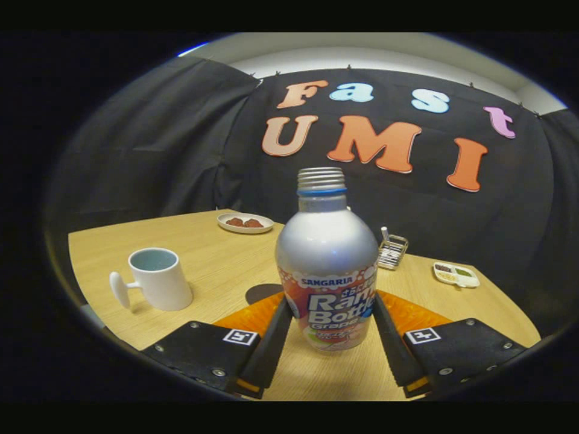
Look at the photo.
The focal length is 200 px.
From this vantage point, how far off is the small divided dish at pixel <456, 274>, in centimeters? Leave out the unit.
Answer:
44.6
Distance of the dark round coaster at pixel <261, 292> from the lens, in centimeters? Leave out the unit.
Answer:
33.8
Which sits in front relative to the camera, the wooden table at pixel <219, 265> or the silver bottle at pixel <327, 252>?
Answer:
silver bottle
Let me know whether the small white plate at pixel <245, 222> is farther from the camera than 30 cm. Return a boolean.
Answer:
True
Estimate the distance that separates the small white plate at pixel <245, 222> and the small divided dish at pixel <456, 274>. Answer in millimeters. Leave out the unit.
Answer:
776
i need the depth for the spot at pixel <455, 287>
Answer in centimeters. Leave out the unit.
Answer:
38.1
